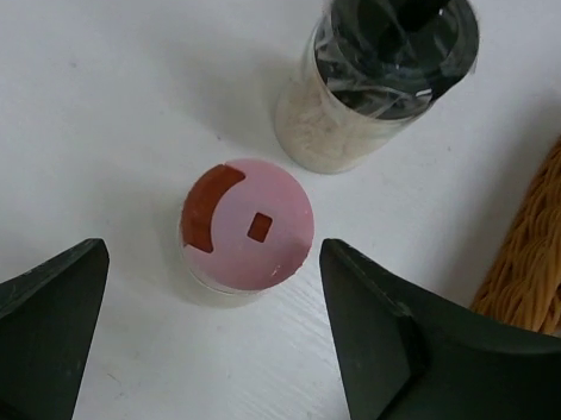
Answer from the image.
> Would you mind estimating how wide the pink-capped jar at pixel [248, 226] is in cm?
4.6
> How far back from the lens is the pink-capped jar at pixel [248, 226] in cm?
16.0
